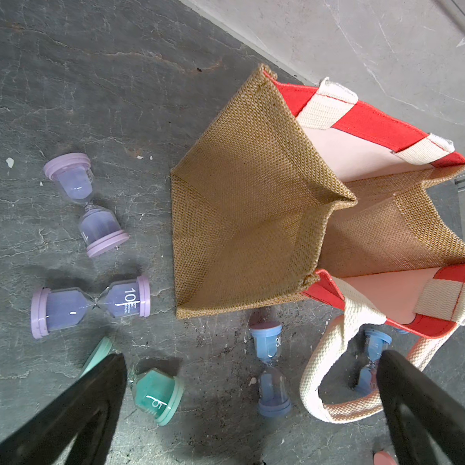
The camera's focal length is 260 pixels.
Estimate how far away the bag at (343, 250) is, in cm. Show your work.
True size ≈ 25.5 cm
Opposite edges: (195, 143), (454, 330)
Size in the image = √((454 - 195)² + (330 - 143)²) = 319 px
Distance = focal length × true size / size in the image = 260 × 25.5 / 319 = 20.8 cm
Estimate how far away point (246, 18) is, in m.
0.449
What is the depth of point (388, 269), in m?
0.298
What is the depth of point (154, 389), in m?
0.275
